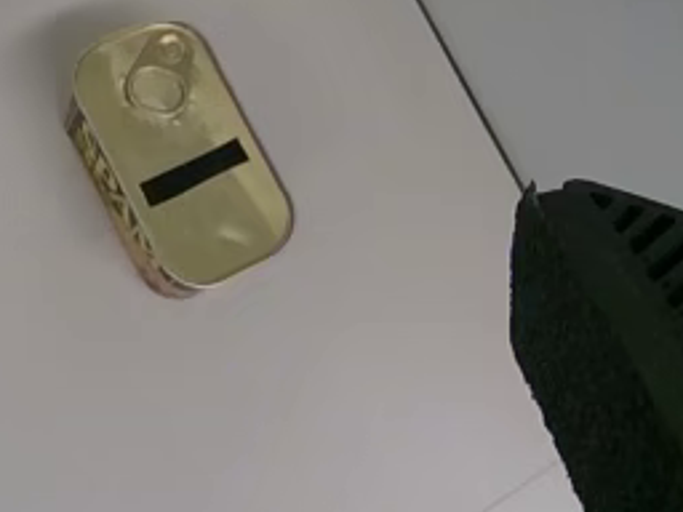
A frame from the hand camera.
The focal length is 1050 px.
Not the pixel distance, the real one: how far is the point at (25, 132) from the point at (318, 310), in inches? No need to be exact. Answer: 5 in
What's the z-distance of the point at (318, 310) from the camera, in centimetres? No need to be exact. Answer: 44 cm
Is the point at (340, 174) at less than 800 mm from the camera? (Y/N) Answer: Y
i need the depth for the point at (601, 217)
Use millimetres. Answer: 108 mm
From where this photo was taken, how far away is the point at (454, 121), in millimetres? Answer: 475 mm
